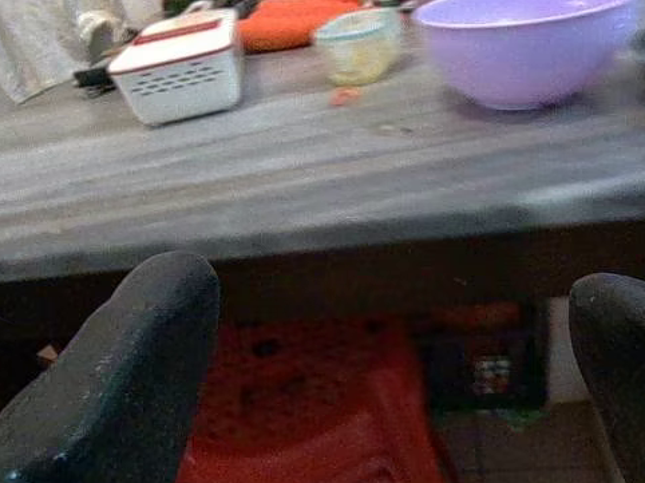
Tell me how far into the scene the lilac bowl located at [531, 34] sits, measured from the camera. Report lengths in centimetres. 29.8
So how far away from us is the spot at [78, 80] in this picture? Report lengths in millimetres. 649
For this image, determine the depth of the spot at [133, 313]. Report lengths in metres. 0.076
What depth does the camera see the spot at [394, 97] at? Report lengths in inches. 17.0
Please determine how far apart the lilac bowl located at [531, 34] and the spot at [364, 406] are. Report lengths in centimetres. 36.3
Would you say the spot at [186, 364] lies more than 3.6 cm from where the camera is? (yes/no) Yes.
